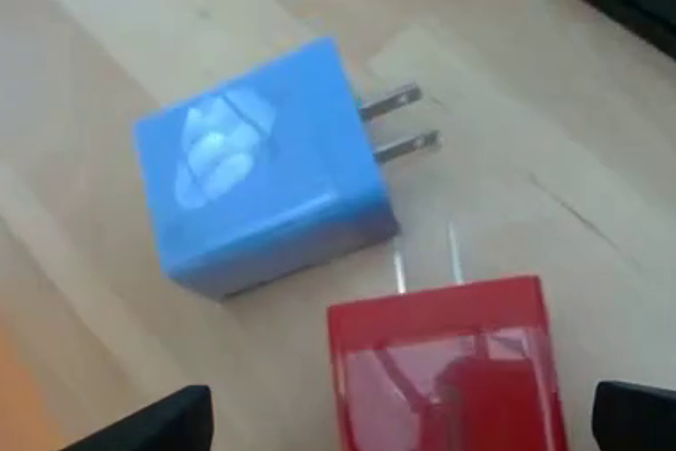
If a box is put right beside the red plug block at (456, 421) on its right-hand side in the picture, is it horizontally closer to the lavender-blue plug block at (263, 164) than the red plug block at (456, 421) is?
no
If the picture were gradually cropped from its right side, which of the lavender-blue plug block at (263, 164) or the red plug block at (456, 421) would survive longer?
the lavender-blue plug block
